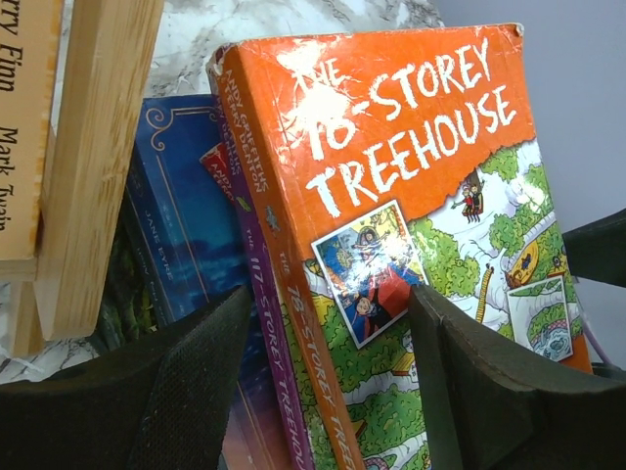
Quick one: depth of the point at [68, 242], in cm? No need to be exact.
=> 11 cm
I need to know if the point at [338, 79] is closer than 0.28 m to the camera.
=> yes
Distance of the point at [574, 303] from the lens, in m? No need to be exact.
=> 0.19 m
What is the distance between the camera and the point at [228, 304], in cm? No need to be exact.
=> 12 cm
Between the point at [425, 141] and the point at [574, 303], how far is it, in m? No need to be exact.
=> 0.11 m
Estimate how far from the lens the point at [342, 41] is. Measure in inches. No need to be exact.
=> 6 in
